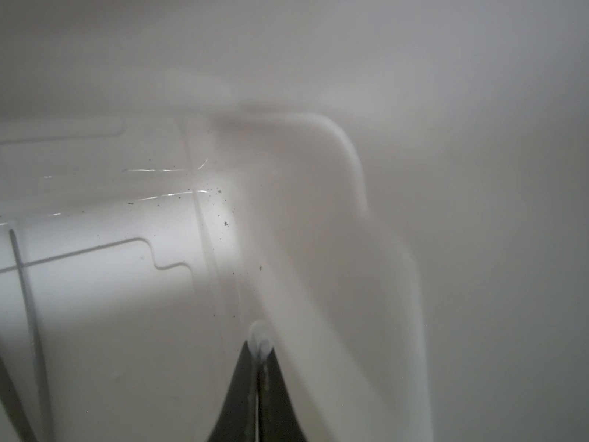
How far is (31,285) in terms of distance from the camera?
0.102 metres

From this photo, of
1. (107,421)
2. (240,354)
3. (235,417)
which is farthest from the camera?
(240,354)

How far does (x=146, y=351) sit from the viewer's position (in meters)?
0.135

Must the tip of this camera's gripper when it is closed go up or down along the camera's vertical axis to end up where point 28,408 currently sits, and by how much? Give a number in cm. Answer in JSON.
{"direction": "down", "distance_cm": 3.7}

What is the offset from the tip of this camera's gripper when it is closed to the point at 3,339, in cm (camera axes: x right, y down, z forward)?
(-11.9, 0.4, 0.3)

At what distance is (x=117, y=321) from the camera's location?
0.410ft

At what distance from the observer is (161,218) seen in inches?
5.37

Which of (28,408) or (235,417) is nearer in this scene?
(235,417)

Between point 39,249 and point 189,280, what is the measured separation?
75mm

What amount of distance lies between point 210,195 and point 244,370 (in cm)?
10.4

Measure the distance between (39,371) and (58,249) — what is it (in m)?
0.056

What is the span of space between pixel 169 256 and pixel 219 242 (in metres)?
0.031

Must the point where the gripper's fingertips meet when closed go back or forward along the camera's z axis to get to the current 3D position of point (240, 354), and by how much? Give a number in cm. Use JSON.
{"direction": "forward", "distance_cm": 7.7}

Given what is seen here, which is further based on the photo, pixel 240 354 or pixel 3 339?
pixel 240 354

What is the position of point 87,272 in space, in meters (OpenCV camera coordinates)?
(-0.108, 0.025, 0.115)

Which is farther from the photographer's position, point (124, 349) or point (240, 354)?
point (240, 354)

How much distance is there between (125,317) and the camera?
12.7cm

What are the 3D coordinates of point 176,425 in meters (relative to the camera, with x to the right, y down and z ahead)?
(-0.073, 0.118, 0.147)

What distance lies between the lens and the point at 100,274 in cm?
11.9

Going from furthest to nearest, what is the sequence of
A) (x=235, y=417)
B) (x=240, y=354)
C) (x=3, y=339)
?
(x=240, y=354)
(x=3, y=339)
(x=235, y=417)

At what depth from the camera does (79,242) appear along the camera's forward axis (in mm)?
113

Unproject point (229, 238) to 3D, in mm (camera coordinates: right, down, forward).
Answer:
(-45, 11, 162)

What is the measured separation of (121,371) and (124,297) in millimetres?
39

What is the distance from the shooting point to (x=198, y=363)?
6.05 inches

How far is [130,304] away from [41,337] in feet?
0.129

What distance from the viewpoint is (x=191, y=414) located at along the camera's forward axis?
15.2 cm

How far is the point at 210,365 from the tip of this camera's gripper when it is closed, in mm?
86
